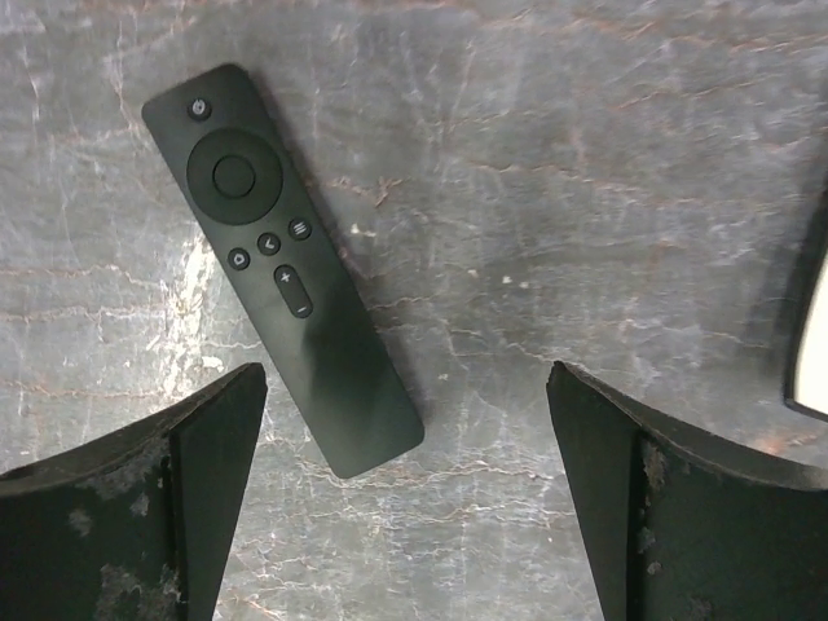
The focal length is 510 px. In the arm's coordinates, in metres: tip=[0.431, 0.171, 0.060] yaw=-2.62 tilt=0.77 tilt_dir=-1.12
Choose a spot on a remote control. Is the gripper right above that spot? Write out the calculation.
Remote control: pixel (214, 132)
Spot straight below the gripper: (396, 344)
Offset right in the picture ≈ -0.061 m
Offset up in the picture ≈ 0.077 m
Picture right, in the arm's axes = (cos(yaw), sin(yaw)) = (cos(-2.62), sin(-2.62)) = (-0.867, -0.498)
Picture up, in the arm's axes = (-sin(yaw), cos(yaw)) = (0.498, -0.867)
Move = offset right × picture right + offset up × picture up = -0.061 × (-0.867, -0.498) + 0.077 × (0.498, -0.867) = (0.091, -0.036) m
Goal = tip + move = (0.431, 0.171) + (0.091, -0.036) = (0.522, 0.135) m
Distance to move = √(0.091² + (-0.036)²) = 0.098 m
Lined up (within 0.02 m)? 0.098 ≥ 0.02, so no
